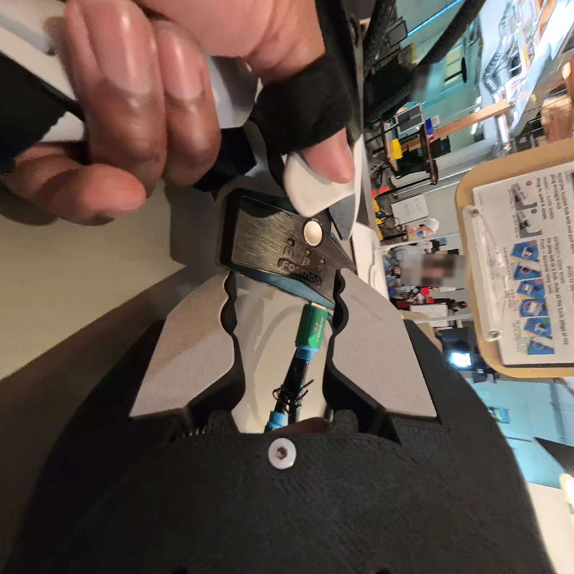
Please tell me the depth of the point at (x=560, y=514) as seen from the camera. Roughly 16.1 inches.
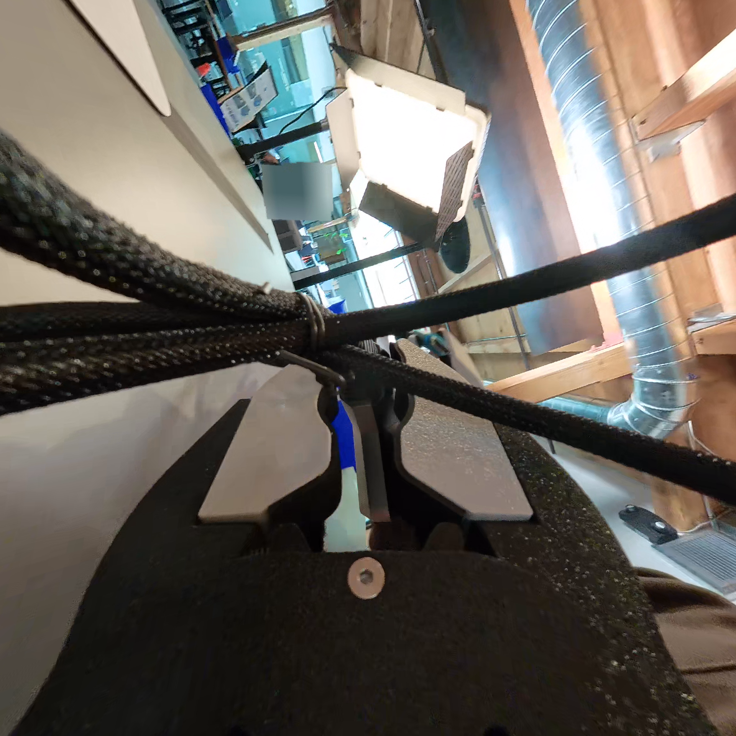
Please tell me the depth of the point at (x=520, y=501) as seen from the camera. Roughly 2.6 inches.
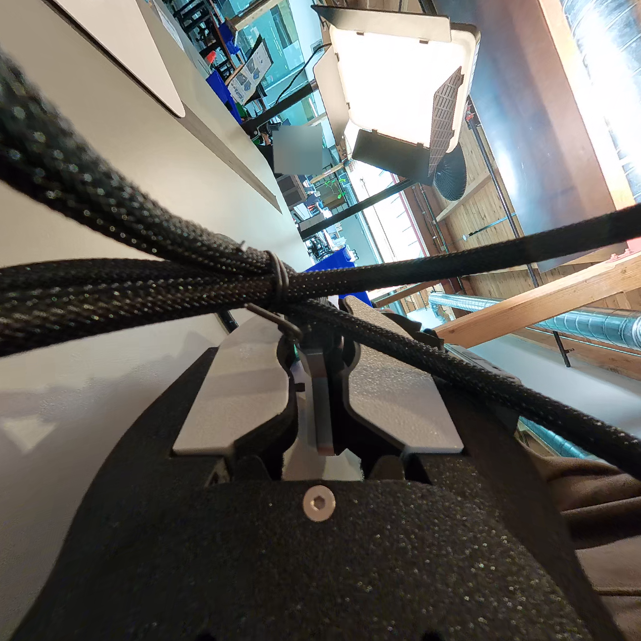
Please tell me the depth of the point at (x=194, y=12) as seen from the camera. Roughly 169.2 inches.
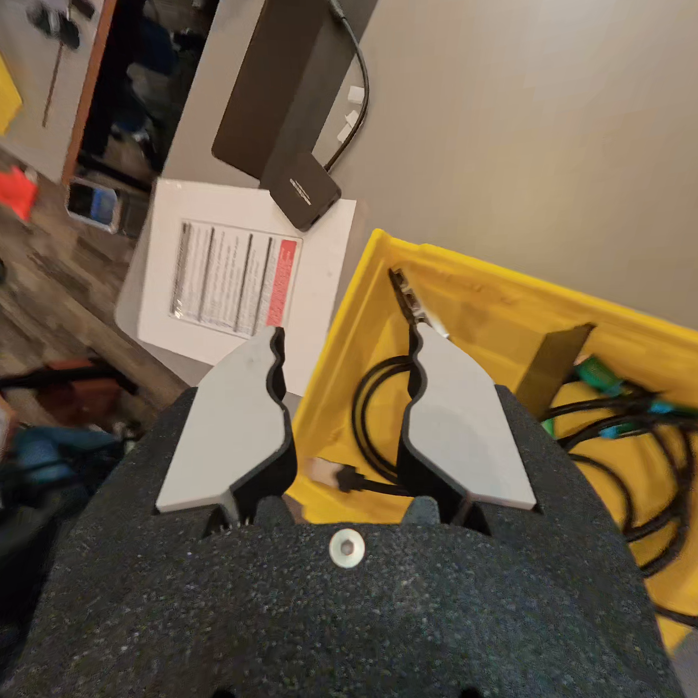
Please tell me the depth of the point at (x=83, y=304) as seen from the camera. Roughly 85.9 inches.
